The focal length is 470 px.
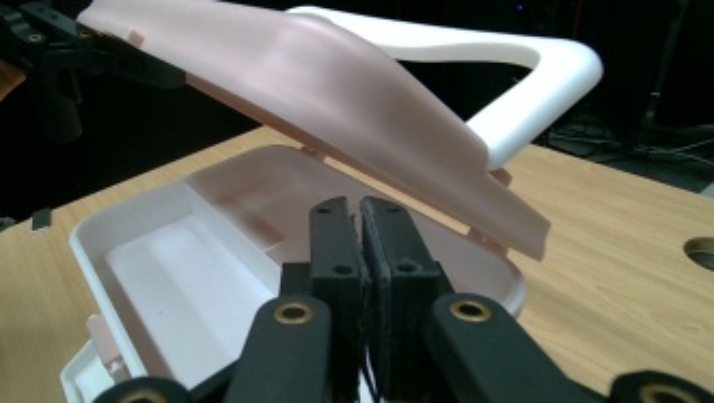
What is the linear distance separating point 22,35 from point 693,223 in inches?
20.53

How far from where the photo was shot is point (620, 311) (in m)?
0.358

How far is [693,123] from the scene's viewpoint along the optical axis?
1.969 metres

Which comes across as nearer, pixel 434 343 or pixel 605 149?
pixel 434 343

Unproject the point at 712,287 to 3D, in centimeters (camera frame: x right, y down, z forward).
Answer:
(26.5, 6.5, 37.4)

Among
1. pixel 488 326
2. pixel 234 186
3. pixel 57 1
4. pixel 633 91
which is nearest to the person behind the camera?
pixel 488 326

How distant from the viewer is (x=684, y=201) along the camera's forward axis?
1.542ft

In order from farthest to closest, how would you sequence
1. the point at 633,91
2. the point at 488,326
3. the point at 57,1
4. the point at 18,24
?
the point at 633,91
the point at 57,1
the point at 18,24
the point at 488,326

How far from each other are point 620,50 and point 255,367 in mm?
2163

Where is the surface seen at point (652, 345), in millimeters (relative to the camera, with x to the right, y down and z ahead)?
(198, 97, 332)

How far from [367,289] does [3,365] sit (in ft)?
1.319

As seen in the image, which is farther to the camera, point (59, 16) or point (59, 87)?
point (59, 87)

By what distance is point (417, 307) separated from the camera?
0.249 feet

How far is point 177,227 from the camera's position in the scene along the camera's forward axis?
299 millimetres

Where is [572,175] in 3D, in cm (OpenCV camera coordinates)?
(23.0, -2.8, 52.4)

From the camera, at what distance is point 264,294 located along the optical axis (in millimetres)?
240

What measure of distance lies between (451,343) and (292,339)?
0.021 m

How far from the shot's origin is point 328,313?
67 mm

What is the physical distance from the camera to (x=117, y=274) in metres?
0.263

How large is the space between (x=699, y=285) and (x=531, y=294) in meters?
0.123

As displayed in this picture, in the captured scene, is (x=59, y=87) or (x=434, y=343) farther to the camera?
(x=59, y=87)

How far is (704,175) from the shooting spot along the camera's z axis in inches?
67.50
